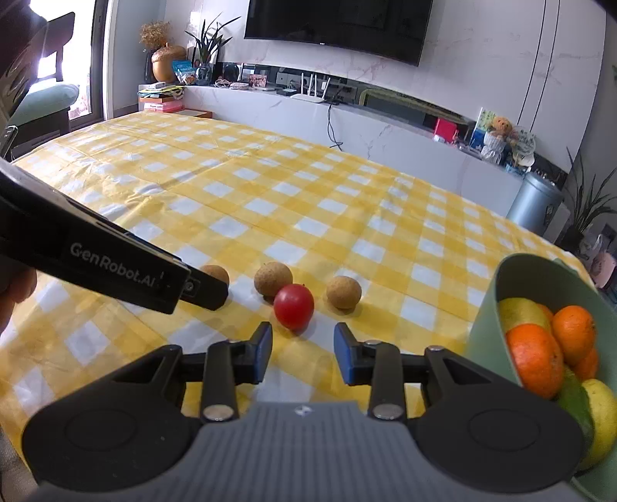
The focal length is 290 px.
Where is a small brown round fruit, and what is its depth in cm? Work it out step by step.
Pixel: (273, 276)
Endpoints: (256, 289), (287, 266)
Size in the image = sqrt((287 - 256)^2 + (289 - 266)^2) = 39 px
True size: about 2.7 cm
Distance from the camera = focal length * true size / size in the image = 290 * 2.7 / 39 = 20.1 cm
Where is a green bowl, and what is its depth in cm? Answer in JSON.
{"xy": [545, 281], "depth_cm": 17.0}
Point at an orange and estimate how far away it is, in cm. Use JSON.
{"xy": [534, 349], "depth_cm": 9.1}
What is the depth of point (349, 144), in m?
1.58
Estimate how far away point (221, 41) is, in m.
1.67
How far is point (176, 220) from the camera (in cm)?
26.3
